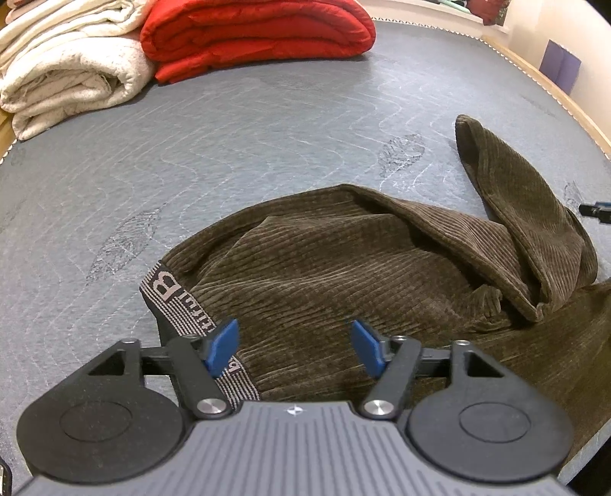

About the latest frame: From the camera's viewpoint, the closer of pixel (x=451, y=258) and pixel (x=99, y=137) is pixel (x=451, y=258).
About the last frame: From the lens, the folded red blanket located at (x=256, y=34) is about 48.3 cm away.
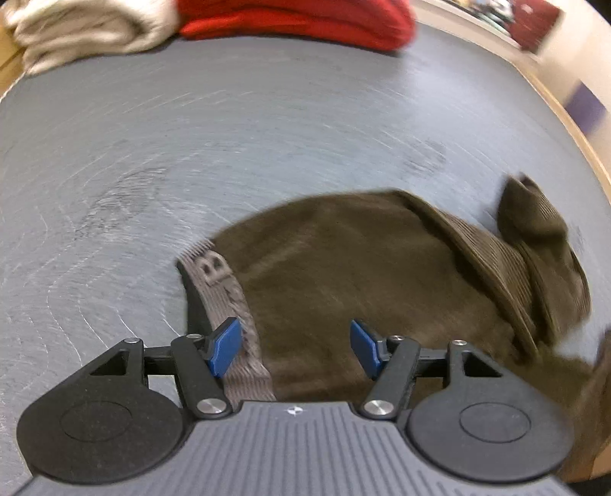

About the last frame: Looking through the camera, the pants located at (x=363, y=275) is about 25.7 cm away.
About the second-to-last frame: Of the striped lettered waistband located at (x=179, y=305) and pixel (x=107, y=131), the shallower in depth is the striped lettered waistband located at (x=179, y=305).
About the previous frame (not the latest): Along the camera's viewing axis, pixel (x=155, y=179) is 37.2 cm out.
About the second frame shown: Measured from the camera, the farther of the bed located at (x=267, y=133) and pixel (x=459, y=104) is pixel (x=459, y=104).
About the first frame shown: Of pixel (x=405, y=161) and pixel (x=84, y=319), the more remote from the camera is pixel (x=405, y=161).
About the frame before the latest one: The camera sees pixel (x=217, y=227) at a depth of 29.1 cm.
